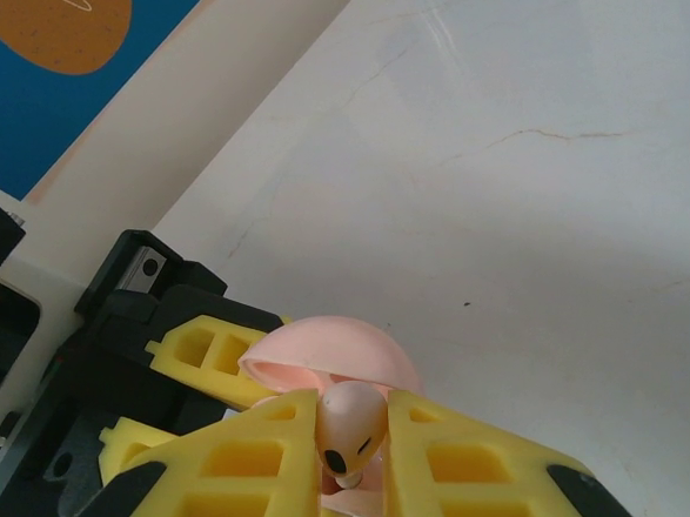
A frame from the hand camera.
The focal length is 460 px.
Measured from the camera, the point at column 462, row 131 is 36.9 centimetres away.
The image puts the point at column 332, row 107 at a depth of 51.0 centimetres.
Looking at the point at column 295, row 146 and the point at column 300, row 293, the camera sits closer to the point at column 300, row 293.
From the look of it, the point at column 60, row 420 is 13.1 centimetres from the camera.
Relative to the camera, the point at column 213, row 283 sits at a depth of 17.9 centimetres.
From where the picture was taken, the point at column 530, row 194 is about 30.1 centimetres away.
